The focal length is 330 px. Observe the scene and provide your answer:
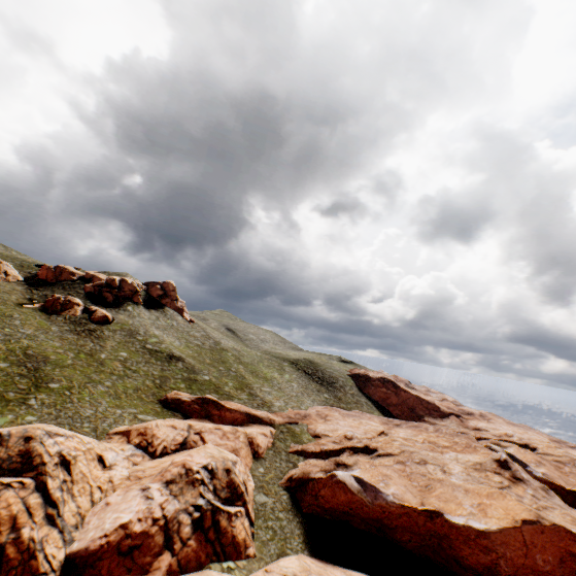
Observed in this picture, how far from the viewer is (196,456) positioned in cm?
3381

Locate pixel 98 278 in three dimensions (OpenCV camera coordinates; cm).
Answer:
(-4184, -187, 7542)

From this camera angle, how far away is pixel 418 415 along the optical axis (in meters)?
77.3

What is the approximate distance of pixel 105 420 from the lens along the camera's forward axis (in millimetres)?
41158

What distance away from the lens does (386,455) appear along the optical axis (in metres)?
45.7

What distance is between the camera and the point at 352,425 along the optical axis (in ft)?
193

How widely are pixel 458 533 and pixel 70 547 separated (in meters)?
34.6

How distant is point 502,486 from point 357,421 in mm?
24155

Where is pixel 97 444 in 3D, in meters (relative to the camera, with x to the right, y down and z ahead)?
(-18.97, 15.76, 34.00)

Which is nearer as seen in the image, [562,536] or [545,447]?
[562,536]

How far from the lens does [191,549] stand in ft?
86.8

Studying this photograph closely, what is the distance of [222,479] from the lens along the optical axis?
32.5 metres

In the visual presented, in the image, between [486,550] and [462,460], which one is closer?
[486,550]

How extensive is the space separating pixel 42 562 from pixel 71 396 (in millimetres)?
23772

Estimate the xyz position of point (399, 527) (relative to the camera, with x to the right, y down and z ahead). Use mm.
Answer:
(12217, 26170, 35365)

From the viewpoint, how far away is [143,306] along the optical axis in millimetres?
76244

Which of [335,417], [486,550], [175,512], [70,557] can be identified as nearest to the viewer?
[70,557]

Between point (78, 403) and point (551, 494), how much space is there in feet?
218

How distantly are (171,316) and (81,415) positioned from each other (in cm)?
4078

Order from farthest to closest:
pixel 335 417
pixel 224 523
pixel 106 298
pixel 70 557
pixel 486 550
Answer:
pixel 106 298 → pixel 335 417 → pixel 486 550 → pixel 224 523 → pixel 70 557

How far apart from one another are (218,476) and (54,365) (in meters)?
31.6

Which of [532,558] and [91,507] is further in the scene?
[532,558]

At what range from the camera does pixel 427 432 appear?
62180mm
